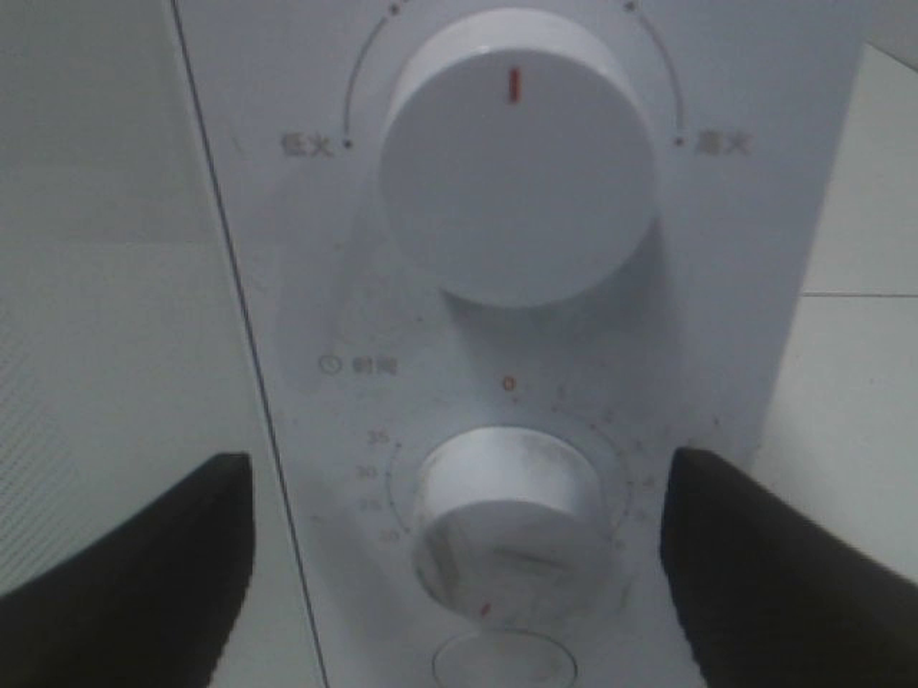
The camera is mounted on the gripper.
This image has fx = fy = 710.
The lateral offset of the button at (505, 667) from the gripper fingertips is 0.012 metres right.
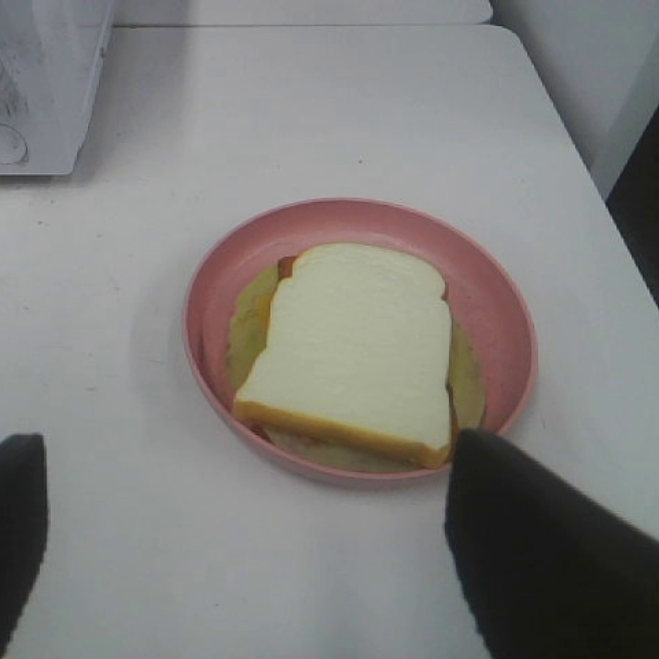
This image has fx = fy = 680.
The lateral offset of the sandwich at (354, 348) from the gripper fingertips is 0.064 metres right.
